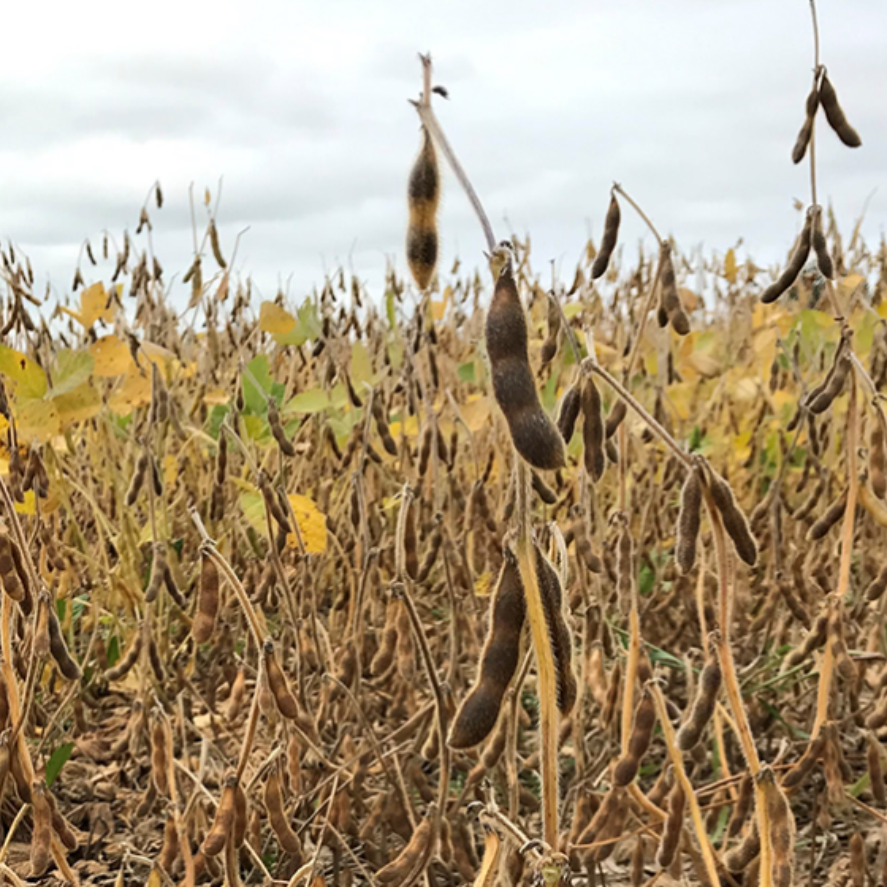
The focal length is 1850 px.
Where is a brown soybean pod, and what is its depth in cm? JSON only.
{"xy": [517, 371], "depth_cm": 41.3}
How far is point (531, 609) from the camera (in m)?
0.433
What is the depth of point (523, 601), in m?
0.435
